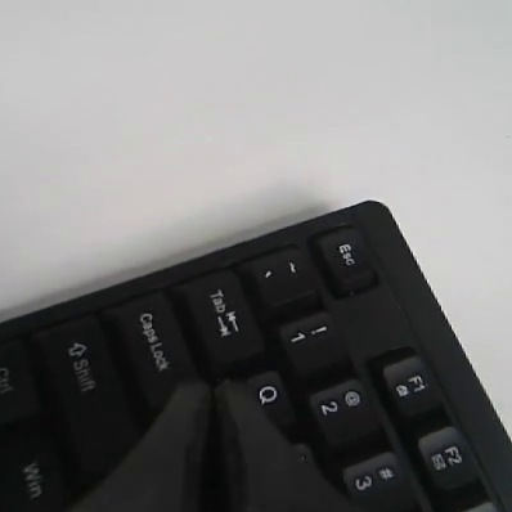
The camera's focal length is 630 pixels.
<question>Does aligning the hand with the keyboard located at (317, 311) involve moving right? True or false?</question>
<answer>True.</answer>
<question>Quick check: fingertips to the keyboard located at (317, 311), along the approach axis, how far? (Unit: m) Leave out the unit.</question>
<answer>0.054</answer>
